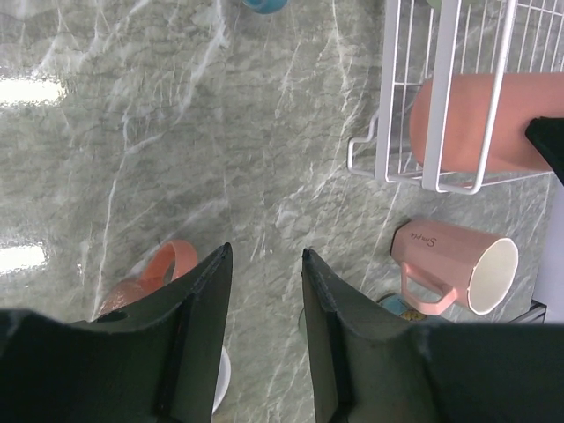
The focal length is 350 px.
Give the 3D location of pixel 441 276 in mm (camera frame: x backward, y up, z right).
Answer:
(-347, -63, 163)

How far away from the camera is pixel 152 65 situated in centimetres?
24.5

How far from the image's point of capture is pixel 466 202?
1.587ft

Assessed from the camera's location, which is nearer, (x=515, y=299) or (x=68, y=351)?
(x=68, y=351)

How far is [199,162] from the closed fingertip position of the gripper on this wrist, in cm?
15.4

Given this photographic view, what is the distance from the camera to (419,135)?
0.29 m

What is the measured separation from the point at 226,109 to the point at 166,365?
24.2 cm

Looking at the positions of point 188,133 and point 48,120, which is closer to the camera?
point 48,120

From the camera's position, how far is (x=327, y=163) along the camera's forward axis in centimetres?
34.4

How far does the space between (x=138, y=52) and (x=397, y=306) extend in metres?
0.38

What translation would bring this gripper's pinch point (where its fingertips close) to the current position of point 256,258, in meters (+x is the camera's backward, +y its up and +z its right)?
(-0.180, -0.025, -0.017)

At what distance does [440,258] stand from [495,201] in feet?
0.81

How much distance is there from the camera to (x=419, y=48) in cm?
36.8

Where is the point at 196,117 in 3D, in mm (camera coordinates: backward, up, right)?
(-269, 75, -66)

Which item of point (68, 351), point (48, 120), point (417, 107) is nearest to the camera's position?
point (68, 351)

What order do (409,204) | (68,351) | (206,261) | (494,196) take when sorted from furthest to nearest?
(494,196) > (409,204) > (206,261) > (68,351)

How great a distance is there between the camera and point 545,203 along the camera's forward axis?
0.61 metres

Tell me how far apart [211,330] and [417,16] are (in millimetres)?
383

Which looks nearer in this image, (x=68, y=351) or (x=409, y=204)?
(x=68, y=351)

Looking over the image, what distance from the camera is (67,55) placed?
219 millimetres

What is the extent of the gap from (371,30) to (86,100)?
0.859 ft

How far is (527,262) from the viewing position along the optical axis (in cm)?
63.3

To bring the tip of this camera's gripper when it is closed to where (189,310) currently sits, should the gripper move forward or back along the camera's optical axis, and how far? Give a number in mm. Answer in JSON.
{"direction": "back", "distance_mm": 66}

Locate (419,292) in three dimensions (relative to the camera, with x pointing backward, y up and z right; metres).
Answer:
(-0.477, -0.109, 0.192)

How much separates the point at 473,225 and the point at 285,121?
0.36 metres

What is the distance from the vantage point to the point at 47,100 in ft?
0.72

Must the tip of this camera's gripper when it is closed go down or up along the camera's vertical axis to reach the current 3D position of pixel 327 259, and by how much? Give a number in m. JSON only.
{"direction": "down", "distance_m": 0.032}
